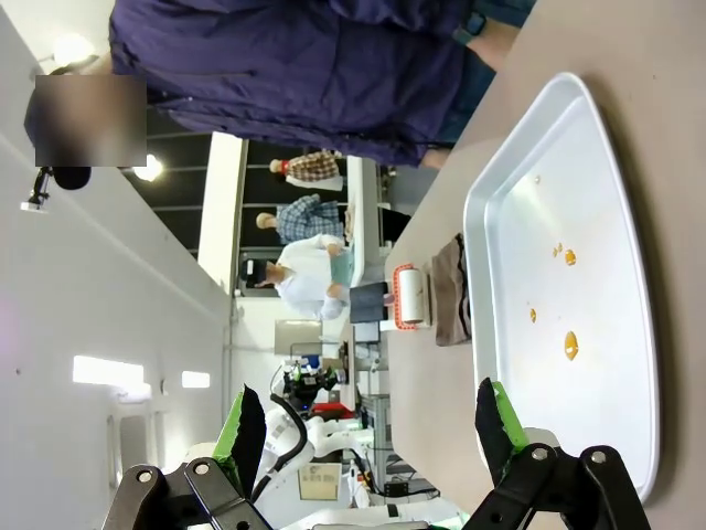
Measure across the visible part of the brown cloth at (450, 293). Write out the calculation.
Actual size: about 16.2 cm
Opposite edges: (447, 244), (454, 343)
Apparent size = sqrt((454 - 447)^2 + (343 - 244)^2) = 99 px
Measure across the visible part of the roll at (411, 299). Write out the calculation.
Actual size: about 10.9 cm
Opposite edges: (411, 268), (411, 324)
Apparent size = 324 - 268 = 56 px
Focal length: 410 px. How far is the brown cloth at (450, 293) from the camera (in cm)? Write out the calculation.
Depth = focal length * actual size / apparent size = 410 * 16.2 / 99 = 67.1 cm
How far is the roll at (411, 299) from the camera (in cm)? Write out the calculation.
Depth = focal length * actual size / apparent size = 410 * 10.9 / 56 = 79.8 cm
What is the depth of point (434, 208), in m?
0.768
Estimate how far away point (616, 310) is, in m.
0.265
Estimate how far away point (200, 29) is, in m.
0.506
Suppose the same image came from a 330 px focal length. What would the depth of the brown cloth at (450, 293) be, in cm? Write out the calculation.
Depth = focal length * actual size / apparent size = 330 * 16.2 / 99 = 54.0 cm
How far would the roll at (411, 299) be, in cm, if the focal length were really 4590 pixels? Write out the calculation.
Depth = focal length * actual size / apparent size = 4590 * 10.9 / 56 = 893.4 cm
